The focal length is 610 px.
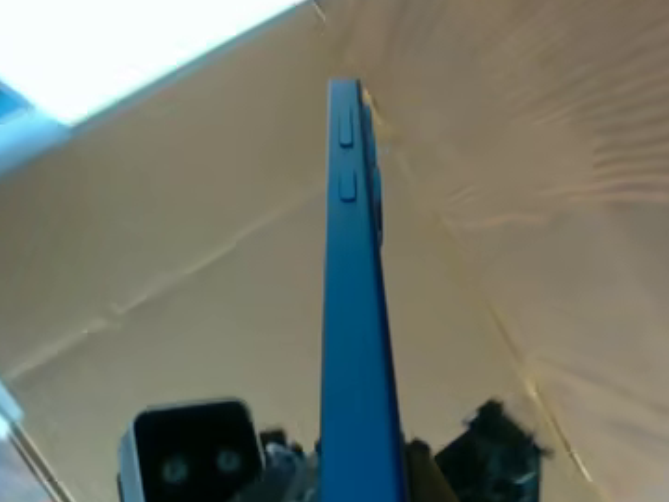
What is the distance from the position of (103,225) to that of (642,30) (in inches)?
24.90

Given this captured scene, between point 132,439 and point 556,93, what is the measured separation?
0.356 m

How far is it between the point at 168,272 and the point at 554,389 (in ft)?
1.679

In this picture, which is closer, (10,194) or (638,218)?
(638,218)

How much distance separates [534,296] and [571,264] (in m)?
0.122

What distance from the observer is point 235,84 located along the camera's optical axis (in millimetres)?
775

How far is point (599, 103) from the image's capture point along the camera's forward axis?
37.8 centimetres

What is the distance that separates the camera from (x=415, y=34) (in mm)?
571

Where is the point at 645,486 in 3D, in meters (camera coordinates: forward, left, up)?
(0.648, -0.347, -0.262)

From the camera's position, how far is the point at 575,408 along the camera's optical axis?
0.725 m

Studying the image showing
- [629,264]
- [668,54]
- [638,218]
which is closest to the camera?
[668,54]

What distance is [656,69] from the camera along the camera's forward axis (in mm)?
321

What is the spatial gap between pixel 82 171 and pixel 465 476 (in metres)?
0.724

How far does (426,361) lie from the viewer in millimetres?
821

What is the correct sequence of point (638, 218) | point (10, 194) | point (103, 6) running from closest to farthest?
1. point (638, 218)
2. point (103, 6)
3. point (10, 194)

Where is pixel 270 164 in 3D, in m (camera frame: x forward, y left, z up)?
(0.785, 0.082, 0.110)

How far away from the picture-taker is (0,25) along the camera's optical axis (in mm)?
540

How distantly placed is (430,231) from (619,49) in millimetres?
485

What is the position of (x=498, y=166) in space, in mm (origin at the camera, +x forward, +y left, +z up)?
(557, -153, 78)

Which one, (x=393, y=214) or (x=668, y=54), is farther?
(x=393, y=214)

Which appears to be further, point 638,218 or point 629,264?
point 629,264

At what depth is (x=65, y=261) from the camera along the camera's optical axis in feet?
2.456

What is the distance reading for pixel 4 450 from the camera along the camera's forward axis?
2.436 feet
